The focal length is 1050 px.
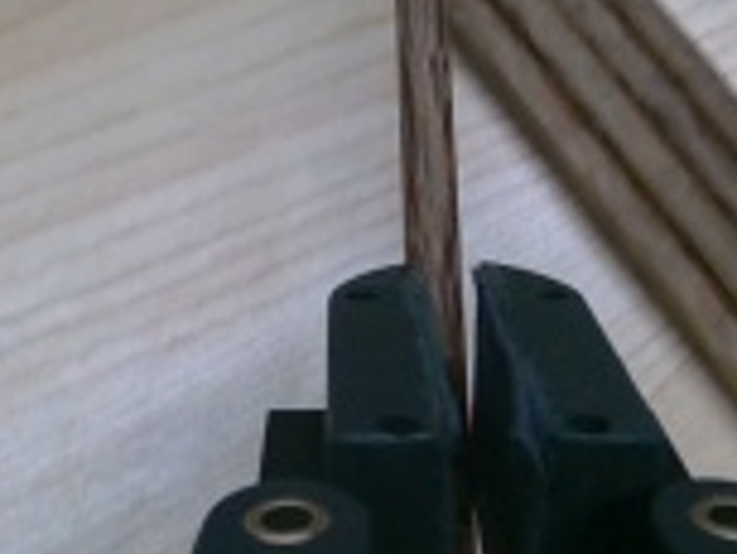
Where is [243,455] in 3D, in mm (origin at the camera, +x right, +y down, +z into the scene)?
(-19, 26, 154)

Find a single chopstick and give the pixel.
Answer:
(421, 31)

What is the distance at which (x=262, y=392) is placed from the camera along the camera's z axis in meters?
0.162

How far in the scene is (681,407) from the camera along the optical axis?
0.180 metres

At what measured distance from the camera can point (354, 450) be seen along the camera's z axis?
7.7 cm

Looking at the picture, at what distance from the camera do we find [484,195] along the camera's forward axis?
201mm

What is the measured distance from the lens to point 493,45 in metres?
0.213

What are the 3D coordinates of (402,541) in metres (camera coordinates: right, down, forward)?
(0.002, 0.020, 0.078)

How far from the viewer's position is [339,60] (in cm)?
21.8

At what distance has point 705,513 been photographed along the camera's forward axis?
0.236 feet

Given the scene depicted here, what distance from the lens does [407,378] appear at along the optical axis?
87 mm
